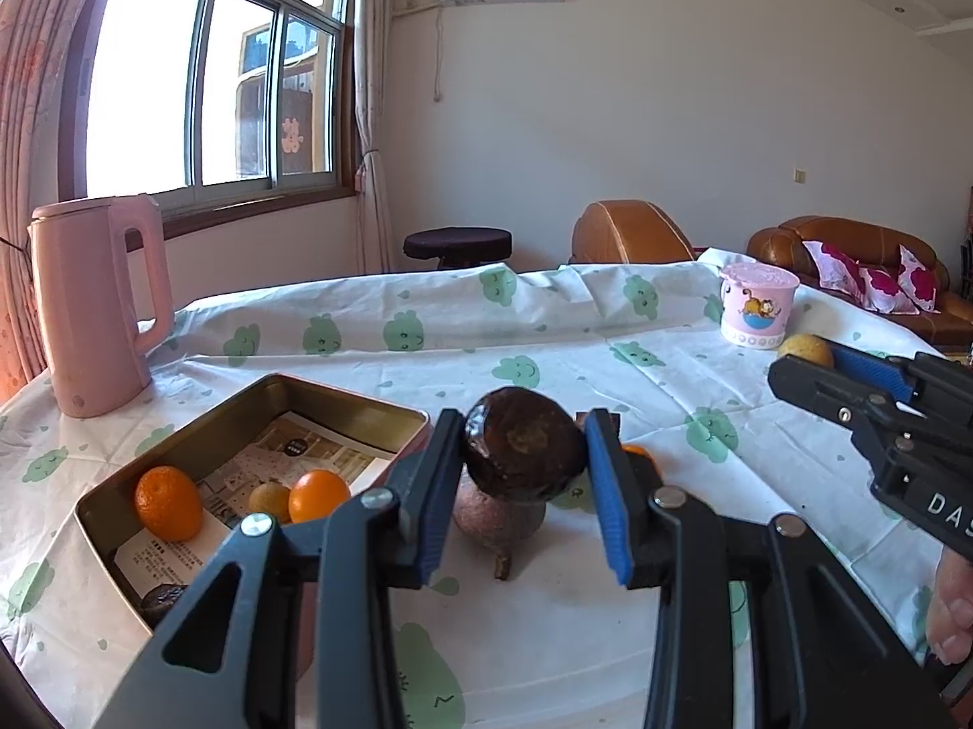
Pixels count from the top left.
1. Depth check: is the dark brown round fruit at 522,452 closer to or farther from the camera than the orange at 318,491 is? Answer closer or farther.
closer
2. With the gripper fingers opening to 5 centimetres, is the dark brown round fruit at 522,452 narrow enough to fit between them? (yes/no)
Yes
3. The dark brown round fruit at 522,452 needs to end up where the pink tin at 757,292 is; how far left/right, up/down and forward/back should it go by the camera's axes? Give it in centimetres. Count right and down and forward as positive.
[+26, -6, +31]
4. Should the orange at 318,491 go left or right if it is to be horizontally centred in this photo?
right
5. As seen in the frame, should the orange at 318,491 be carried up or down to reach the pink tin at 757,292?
up
